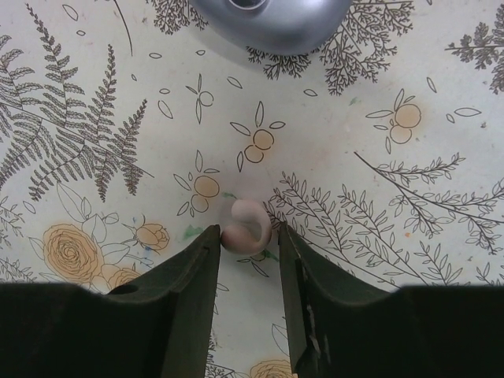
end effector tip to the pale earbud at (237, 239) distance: 0.7 cm
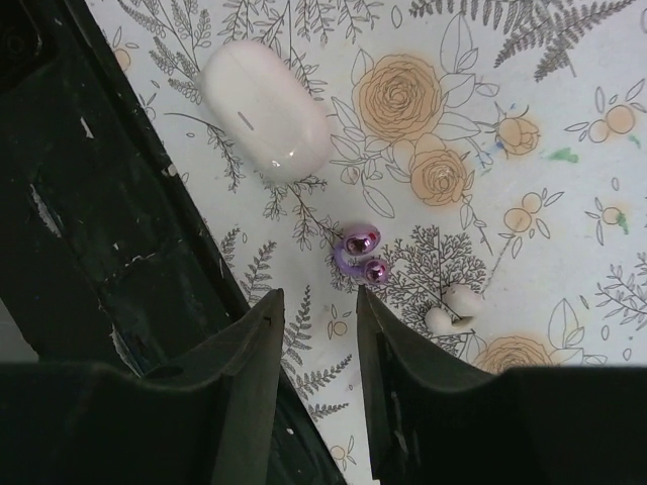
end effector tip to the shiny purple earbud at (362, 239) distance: 5.1 cm
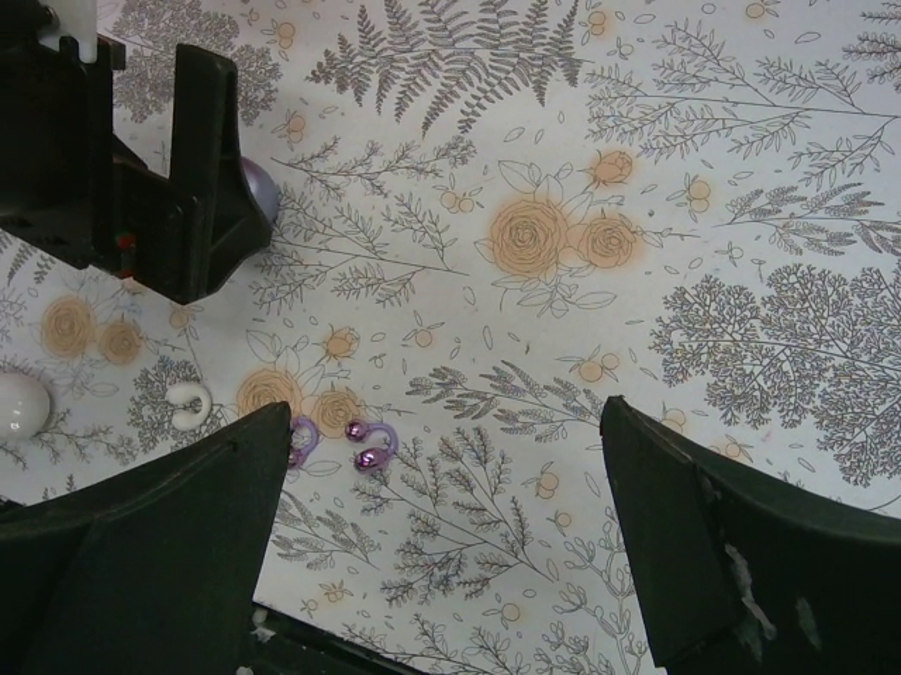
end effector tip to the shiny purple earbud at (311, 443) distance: 17.7 cm
